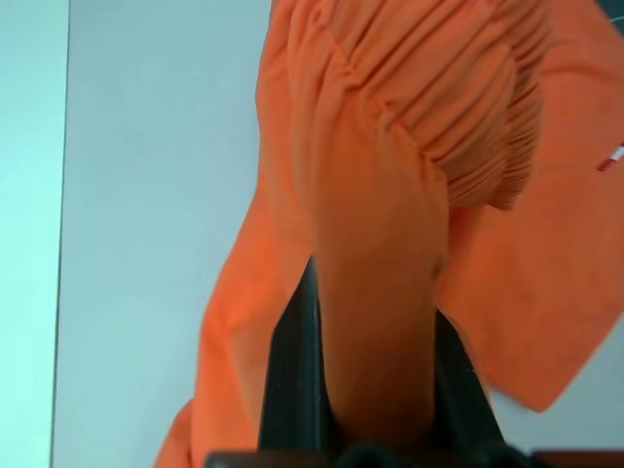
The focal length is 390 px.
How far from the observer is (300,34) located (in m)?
0.068

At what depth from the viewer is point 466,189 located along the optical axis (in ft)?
0.239

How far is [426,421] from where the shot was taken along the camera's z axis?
2.38 inches

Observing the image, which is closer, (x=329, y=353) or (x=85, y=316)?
(x=329, y=353)

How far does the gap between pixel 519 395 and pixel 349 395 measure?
18.1cm

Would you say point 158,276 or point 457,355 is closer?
point 457,355

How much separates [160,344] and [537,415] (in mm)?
217

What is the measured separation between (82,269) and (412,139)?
0.286 metres

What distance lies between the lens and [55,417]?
0.241m

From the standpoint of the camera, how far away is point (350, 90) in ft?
0.195

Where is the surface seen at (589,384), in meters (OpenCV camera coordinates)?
(0.140, 0.077, 0.192)

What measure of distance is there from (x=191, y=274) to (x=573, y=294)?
0.221m

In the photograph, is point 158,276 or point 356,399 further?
point 158,276

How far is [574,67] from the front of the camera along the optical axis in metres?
0.212

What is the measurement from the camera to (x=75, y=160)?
0.318 meters

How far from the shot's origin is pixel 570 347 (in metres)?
0.197

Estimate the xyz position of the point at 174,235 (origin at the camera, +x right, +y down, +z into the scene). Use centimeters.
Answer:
(-9.7, 0.1, 27.4)

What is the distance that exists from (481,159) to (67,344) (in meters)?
0.286

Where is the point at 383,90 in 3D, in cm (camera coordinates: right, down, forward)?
(1.1, -2.2, 6.0)

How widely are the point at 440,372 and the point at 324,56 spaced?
5.5 cm

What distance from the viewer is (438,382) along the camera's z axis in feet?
0.200
